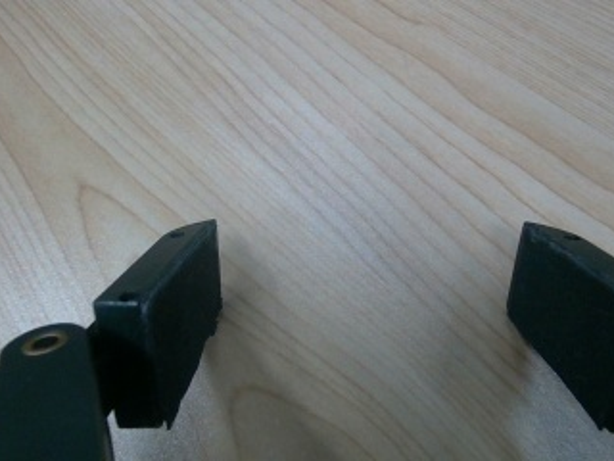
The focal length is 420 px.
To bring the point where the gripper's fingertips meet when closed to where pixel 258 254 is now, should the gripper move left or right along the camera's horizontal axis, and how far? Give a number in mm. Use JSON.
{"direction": "left", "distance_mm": 26}

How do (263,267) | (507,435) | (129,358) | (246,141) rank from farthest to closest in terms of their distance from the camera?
1. (246,141)
2. (263,267)
3. (507,435)
4. (129,358)

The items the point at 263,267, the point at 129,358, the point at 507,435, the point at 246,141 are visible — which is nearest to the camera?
the point at 129,358

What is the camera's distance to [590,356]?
0.225ft

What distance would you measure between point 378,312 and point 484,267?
31mm

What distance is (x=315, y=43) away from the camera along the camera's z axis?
0.153 metres

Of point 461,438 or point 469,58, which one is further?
point 469,58

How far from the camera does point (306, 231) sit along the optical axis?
0.116m

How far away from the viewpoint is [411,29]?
0.155 metres

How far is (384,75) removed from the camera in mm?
144

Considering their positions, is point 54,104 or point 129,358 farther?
point 54,104

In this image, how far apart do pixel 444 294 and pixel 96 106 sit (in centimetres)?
12.6

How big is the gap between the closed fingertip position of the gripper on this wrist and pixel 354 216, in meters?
0.012

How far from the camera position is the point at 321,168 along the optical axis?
12.6 cm

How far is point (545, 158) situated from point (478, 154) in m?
0.021

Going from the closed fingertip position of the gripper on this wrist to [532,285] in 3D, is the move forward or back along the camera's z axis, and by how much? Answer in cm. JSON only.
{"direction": "back", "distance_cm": 2.9}

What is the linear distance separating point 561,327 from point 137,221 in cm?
10.7

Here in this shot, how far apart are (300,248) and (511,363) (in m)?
0.060

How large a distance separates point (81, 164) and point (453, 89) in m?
0.123

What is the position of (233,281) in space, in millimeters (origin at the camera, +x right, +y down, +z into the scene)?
(-19, 13, 110)

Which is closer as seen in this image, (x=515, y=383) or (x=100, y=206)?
(x=515, y=383)

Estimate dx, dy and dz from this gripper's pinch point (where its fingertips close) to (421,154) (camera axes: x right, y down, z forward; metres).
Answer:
(0.022, -0.030, 0.015)

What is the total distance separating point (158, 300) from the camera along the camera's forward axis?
66 millimetres

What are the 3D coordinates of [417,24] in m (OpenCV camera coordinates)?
(0.042, -0.078, 0.156)

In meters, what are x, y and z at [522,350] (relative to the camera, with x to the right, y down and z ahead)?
(0.052, 0.029, 0.099)

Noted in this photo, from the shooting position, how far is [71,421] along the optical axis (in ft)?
0.159

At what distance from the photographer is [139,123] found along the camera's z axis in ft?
0.451
